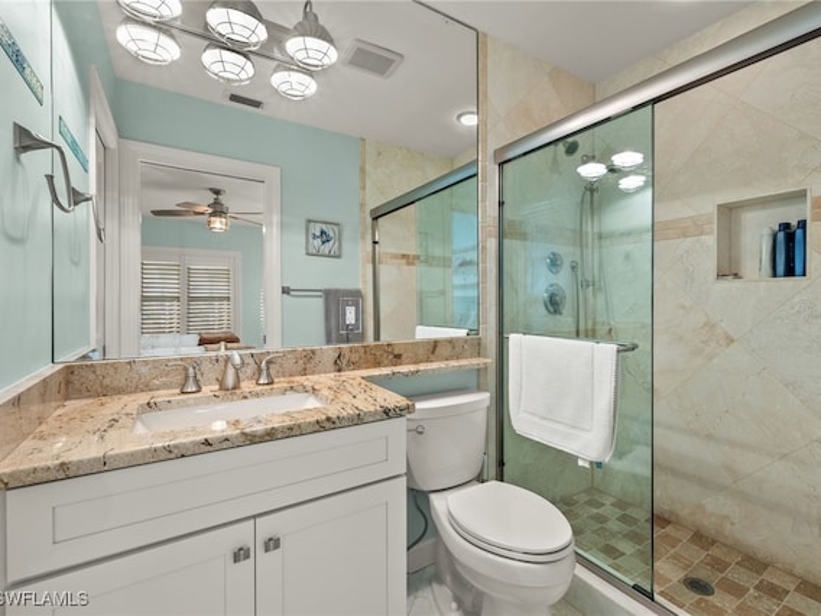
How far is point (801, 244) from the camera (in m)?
1.74
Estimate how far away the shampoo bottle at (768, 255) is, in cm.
184.8
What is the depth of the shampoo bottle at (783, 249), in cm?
178.9
